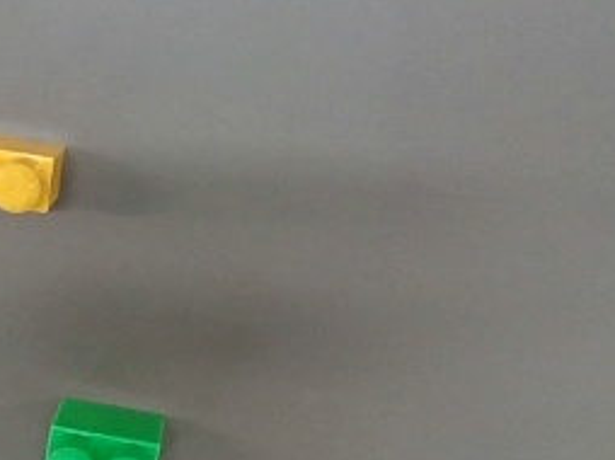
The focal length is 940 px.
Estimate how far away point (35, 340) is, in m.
0.552
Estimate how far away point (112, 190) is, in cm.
53.7
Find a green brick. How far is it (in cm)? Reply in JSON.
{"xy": [102, 446], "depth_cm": 52.5}
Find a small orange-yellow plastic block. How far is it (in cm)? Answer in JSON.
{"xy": [1, 170], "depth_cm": 48.6}
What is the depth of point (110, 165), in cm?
53.4
